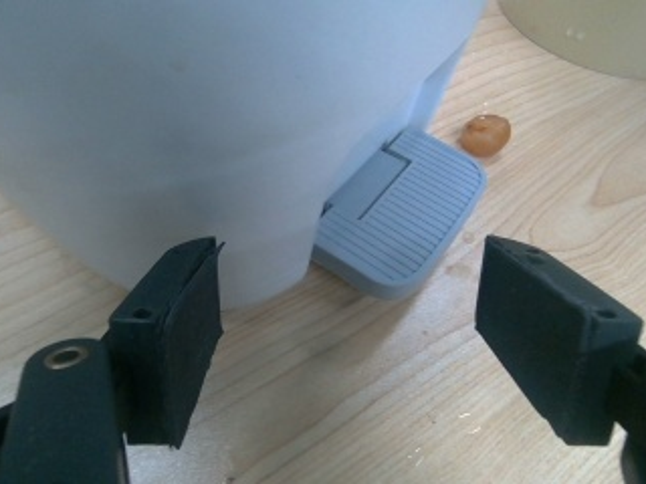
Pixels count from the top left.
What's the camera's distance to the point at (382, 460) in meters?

0.135

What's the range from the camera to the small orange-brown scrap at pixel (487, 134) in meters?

0.203

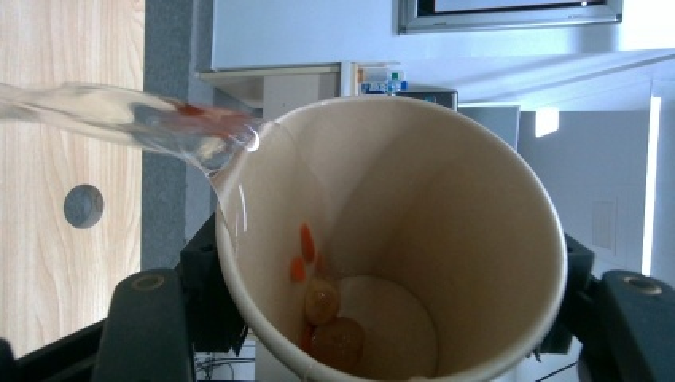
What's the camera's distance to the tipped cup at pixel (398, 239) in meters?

0.134

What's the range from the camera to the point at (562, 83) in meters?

1.610

